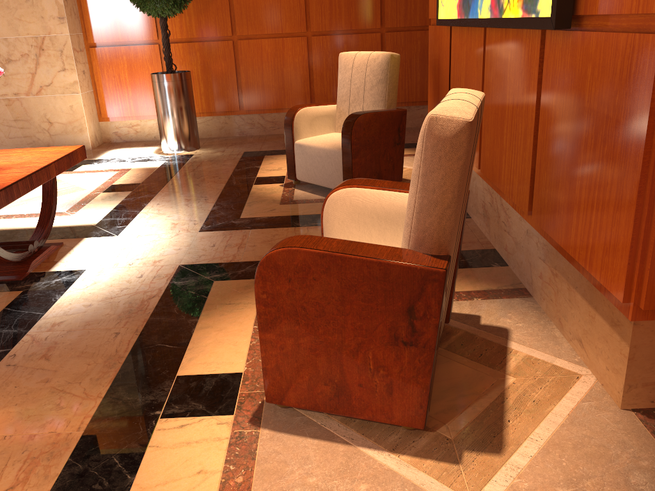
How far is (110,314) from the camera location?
2.54m

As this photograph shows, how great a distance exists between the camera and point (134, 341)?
232 centimetres

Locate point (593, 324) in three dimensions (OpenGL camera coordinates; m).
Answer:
(0.91, -0.35, -1.93)

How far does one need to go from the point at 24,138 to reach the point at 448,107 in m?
5.87

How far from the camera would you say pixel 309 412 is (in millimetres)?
1841

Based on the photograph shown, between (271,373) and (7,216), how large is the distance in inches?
122

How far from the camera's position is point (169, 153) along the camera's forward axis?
18.9 ft

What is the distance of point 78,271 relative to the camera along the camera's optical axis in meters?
3.02

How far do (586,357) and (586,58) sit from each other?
102 cm

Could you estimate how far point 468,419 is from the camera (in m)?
1.77

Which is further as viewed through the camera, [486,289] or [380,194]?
[486,289]

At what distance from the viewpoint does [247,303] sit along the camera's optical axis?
258 cm

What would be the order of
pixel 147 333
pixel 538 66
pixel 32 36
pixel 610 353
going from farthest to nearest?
pixel 32 36
pixel 147 333
pixel 538 66
pixel 610 353

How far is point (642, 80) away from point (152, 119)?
225 inches

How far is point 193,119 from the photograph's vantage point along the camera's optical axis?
5.77m

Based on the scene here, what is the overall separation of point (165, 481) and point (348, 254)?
2.69ft

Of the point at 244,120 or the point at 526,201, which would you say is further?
the point at 244,120

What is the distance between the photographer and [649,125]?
1487 mm

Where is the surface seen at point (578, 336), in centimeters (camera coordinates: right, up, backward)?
(91, -41, -206)

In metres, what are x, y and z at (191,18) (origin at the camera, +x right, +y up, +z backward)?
(-1.45, 2.17, -6.03)

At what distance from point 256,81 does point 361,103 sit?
2403 millimetres

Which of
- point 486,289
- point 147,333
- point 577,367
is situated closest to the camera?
point 577,367

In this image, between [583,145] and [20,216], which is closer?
[583,145]
